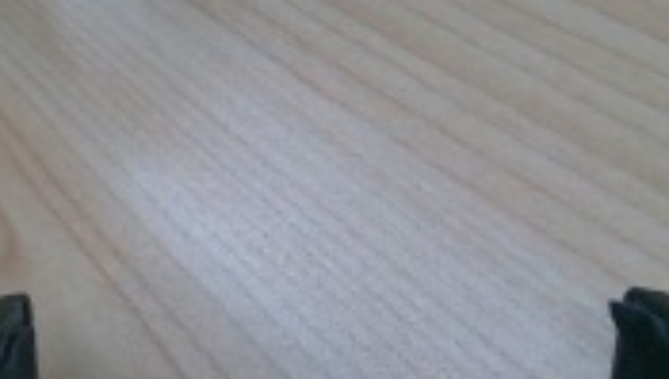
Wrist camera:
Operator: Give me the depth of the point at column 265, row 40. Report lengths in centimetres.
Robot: The point at column 265, row 40 sits about 14.3 cm away.
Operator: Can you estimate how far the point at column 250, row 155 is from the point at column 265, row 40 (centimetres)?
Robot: Somewhere around 2.5 cm.
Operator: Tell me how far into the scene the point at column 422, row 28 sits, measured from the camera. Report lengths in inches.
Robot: Approximately 5.8 in.
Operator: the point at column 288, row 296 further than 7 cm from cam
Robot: yes
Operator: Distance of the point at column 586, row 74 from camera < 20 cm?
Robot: yes
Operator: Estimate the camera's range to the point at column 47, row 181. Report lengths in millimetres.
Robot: Estimated at 122 mm.
